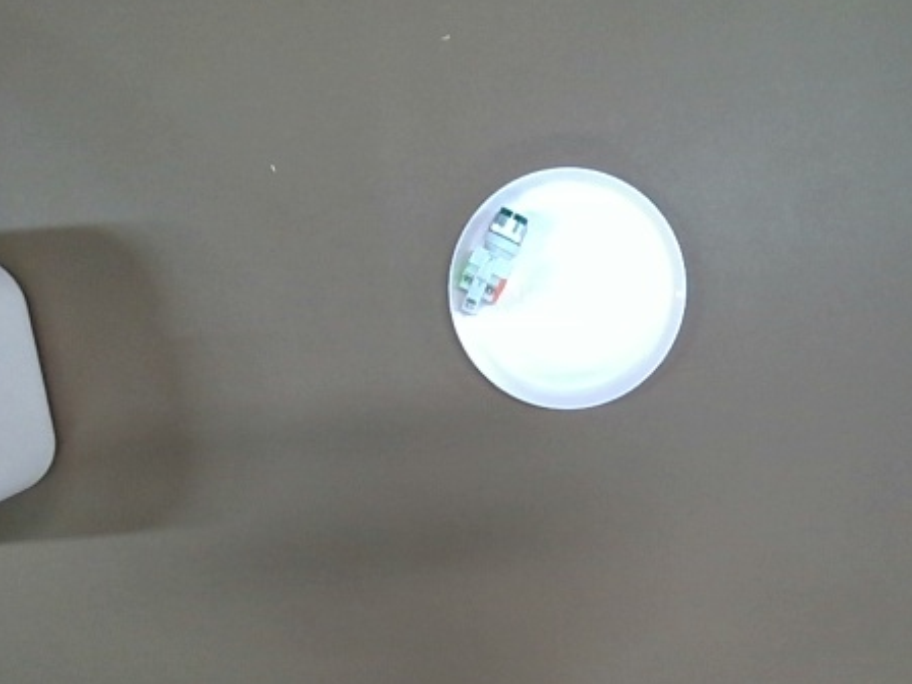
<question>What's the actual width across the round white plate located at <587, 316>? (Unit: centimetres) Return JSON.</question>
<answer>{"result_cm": 18.4}</answer>
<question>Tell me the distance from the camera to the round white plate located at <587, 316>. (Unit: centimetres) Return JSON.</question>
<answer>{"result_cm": 62.8}</answer>
